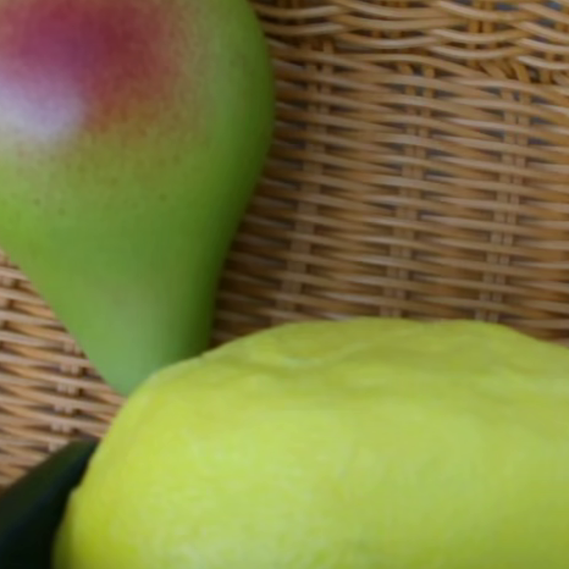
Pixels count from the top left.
Pointing the fingers straight at the green-red pear calls for a shift of 4.6 centimetres to the left and 4.0 centimetres up.
The remaining forward travel before the fingers are even with the green-red pear is 3.6 centimetres.
